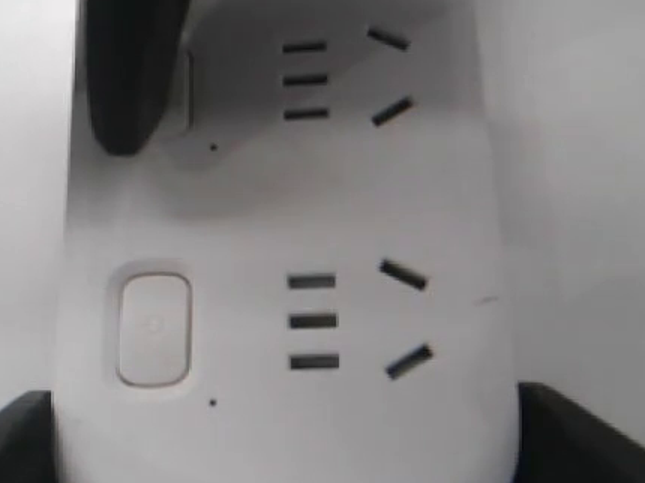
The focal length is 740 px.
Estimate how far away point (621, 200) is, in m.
0.146
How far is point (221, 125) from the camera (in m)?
0.120
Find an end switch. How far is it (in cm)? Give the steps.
Location: (153, 330)
Opposite edges: (152, 388), (156, 274)
Size in the image = sqrt((156 - 152)**2 + (388 - 274)**2) = 114 px
True size ~ 1.7 cm
Depth = focal length * true size / size in the image = 740 * 1.7 / 114 = 11.0 cm
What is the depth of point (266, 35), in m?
0.125
